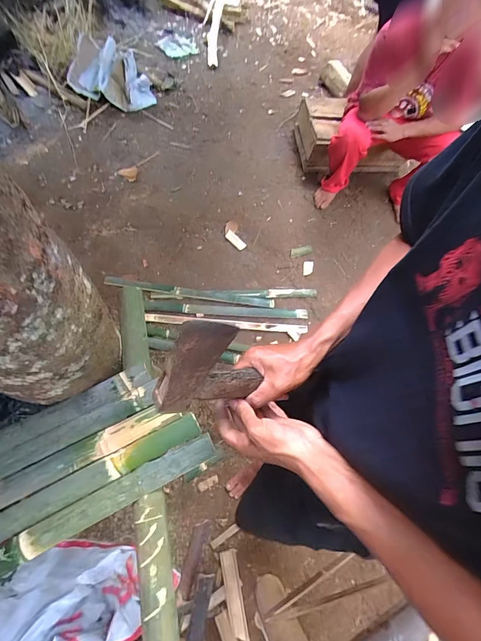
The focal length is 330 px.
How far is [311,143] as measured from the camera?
1.498 m

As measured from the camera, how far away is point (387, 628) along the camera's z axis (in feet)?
1.800

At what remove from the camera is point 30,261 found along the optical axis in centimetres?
32.1

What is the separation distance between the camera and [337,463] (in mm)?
365

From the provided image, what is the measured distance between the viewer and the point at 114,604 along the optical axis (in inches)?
37.50

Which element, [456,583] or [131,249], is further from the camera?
[131,249]

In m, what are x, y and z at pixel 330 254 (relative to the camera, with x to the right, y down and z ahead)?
(0.420, -0.311, 1.529)

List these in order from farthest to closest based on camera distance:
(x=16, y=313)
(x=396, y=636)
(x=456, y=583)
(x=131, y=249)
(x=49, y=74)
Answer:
(x=49, y=74) > (x=131, y=249) > (x=396, y=636) > (x=16, y=313) > (x=456, y=583)

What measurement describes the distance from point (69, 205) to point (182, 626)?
1767mm

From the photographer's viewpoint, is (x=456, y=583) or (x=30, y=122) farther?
(x=30, y=122)

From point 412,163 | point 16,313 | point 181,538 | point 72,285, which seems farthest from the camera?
point 412,163

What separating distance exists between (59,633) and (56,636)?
0.043ft

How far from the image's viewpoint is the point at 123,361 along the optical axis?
63.5 cm

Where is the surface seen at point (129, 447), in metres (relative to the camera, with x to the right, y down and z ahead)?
(-0.184, 0.211, 0.544)

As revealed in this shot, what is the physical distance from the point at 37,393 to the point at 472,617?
565mm

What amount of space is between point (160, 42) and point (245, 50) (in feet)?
1.744

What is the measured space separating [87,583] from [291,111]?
2231 millimetres

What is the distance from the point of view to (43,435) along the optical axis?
553 mm

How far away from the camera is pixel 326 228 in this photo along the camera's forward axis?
157.7 centimetres

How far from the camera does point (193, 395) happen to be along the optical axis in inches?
14.50

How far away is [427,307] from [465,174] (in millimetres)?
117

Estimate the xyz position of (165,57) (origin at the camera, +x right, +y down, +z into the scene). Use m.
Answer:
(-0.454, -1.592, 1.939)

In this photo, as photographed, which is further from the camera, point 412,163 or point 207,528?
point 412,163
